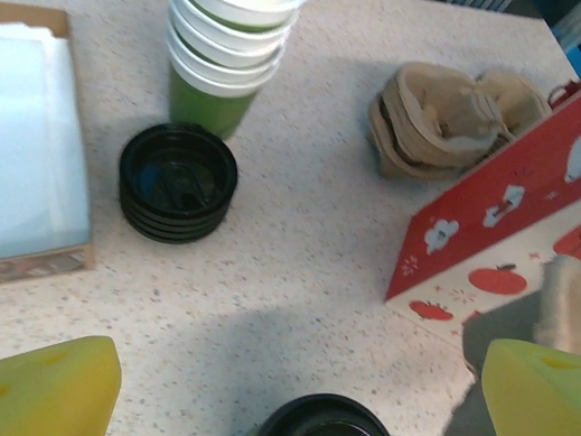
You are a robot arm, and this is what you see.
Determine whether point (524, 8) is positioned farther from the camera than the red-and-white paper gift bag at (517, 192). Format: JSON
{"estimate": true}
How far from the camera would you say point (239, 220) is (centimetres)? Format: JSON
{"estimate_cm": 39.3}
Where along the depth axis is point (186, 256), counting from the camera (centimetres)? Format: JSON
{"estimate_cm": 36.3}
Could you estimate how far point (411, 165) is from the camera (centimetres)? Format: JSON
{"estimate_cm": 42.0}
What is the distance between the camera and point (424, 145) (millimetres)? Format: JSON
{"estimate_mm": 385}
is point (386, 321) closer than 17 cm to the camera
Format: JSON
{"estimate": false}
